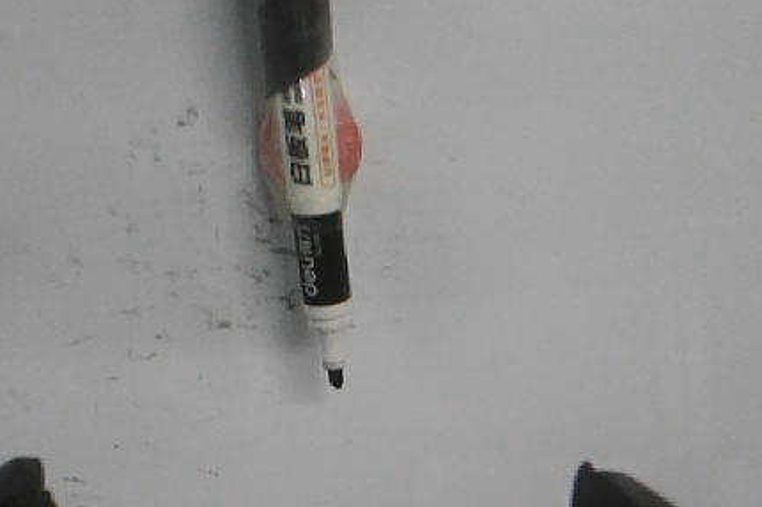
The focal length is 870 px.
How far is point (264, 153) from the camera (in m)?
0.247
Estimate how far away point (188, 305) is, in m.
0.278
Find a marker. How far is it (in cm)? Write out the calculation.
Location: (311, 133)
Endpoints: (263, 164), (357, 163)
Size in pixels = √((357 − 263)² + (164 − 163)²) = 94 px
Real size ≈ 2.7 cm
Distance from the camera = focal length × real size ÷ size in pixels = 870 × 2.7 ÷ 94 = 25.0 cm
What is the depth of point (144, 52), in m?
0.248
